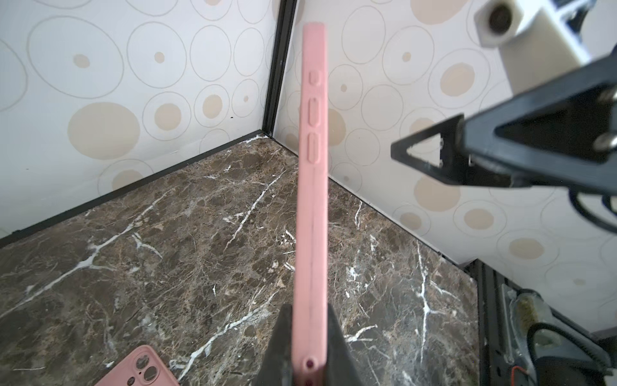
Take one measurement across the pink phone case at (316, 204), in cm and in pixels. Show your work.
True span ≈ 1.0 cm
Opposite edges: (297, 204), (327, 204)
Apparent span = 327 − 297 = 30 px
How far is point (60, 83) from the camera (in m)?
0.312
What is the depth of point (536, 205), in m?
0.461
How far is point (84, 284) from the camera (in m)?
0.313
